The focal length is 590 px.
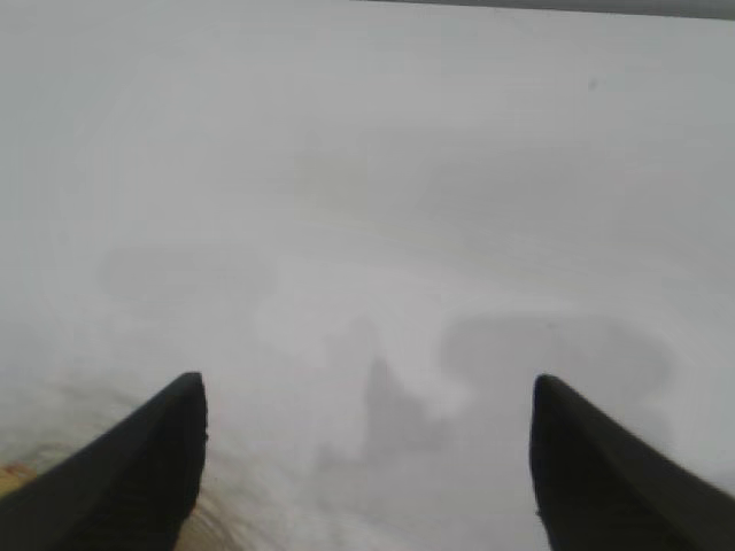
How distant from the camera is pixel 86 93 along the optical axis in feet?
1.37

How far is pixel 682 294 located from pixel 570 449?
19.3 cm

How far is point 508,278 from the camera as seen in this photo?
0.941 feet

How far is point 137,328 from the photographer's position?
337mm

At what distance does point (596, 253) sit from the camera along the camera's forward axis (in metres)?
0.28

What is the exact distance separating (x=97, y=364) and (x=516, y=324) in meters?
0.23

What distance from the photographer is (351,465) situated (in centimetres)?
28.1

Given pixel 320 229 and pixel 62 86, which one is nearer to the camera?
pixel 320 229

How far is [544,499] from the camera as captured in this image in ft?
0.37

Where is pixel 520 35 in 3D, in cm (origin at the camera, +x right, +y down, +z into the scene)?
(8.9, -13.6, 35.4)

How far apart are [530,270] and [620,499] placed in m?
0.21

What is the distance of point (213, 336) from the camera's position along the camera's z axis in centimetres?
32.2

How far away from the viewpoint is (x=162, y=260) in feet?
1.14

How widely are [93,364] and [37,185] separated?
14.1cm

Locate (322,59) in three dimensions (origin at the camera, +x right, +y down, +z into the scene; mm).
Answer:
(-32, -131, 380)

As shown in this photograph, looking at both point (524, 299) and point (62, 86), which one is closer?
point (524, 299)

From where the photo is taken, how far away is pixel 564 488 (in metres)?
0.10

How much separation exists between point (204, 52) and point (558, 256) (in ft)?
0.91

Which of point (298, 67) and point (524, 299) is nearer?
point (524, 299)

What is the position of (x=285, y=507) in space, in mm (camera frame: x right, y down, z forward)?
(-41, 117, 283)

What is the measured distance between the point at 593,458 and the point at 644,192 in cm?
22.1
